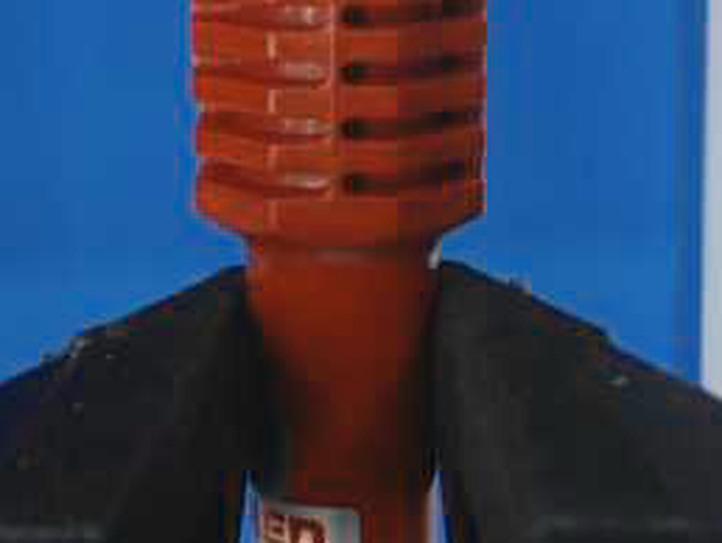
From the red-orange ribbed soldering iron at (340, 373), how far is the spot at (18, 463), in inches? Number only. 2.2
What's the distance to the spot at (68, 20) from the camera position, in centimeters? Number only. 29.6
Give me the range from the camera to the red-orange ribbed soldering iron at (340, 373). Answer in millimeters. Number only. 149
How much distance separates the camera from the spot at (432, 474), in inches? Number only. 6.1
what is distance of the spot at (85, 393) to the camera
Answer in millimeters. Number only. 111
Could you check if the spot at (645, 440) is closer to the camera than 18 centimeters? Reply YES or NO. YES
